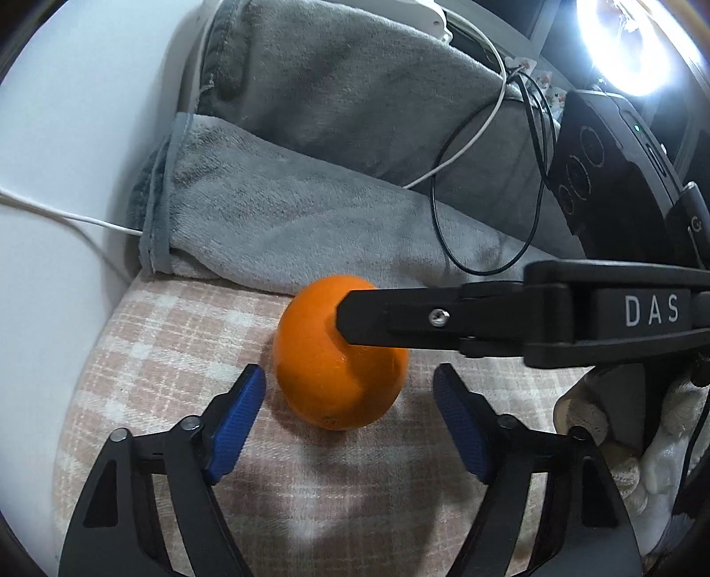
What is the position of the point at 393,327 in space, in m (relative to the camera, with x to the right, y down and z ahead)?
(0.012, 0.009, 0.076)

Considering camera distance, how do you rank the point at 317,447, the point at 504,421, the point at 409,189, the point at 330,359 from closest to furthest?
the point at 504,421
the point at 330,359
the point at 317,447
the point at 409,189

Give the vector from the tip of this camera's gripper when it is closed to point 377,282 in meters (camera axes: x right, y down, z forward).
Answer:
(0.019, -0.044, 0.058)

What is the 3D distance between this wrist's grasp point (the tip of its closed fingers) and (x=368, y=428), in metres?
0.04

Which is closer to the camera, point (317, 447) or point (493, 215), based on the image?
point (317, 447)

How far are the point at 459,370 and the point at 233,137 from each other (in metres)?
0.22

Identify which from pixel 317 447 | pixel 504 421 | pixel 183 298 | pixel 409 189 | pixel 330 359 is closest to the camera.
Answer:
pixel 504 421

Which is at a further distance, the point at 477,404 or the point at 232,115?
the point at 232,115

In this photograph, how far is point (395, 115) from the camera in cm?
16.7

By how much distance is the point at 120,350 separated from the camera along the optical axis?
0.356 feet

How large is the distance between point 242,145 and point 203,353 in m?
0.13

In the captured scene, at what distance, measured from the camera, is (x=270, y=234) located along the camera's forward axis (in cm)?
16.2

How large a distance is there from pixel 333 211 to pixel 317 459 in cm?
15.0

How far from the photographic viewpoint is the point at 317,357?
0.10 metres

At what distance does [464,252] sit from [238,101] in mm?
207

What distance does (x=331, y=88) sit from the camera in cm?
15.0

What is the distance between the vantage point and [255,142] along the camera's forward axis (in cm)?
15.8

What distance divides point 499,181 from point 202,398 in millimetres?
271

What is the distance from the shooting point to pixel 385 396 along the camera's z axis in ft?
0.34

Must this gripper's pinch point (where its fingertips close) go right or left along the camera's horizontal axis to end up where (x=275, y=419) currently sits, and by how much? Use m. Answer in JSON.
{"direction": "left", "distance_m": 0.036}

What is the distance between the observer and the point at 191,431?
6.4 centimetres

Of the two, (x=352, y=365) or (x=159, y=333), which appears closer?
(x=352, y=365)

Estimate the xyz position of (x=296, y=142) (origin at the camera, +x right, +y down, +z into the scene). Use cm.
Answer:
(-4.0, -11.3, 17.7)

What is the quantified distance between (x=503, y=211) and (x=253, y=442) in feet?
0.89

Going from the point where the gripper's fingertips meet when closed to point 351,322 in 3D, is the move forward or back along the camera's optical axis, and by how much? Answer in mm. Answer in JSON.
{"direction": "back", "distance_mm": 42}

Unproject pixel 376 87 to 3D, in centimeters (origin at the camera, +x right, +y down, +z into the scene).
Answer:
(1.9, -14.6, 15.1)

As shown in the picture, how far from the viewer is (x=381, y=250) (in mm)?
185
